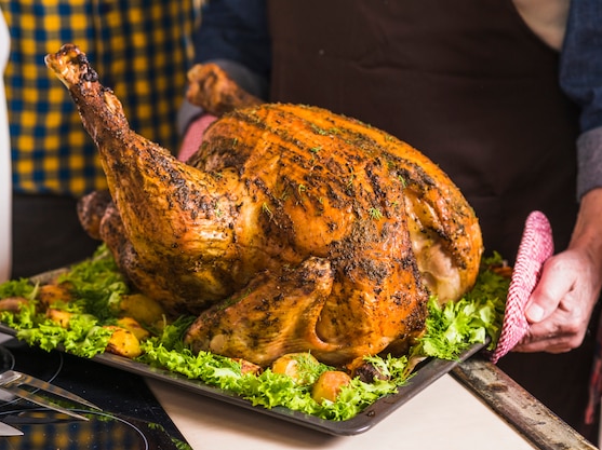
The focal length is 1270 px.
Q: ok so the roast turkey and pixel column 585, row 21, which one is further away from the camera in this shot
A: Pixel column 585, row 21.
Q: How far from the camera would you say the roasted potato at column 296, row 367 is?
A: Around 109.3 centimeters.
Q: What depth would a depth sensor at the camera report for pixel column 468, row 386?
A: Around 111.7 centimeters.
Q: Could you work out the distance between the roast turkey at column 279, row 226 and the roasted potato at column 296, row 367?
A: Around 12.6 centimeters.
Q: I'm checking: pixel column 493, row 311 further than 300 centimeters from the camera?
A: No.
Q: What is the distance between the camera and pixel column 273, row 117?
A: Around 119.2 centimeters.
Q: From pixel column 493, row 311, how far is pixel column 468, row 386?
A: Around 8.3 centimeters.
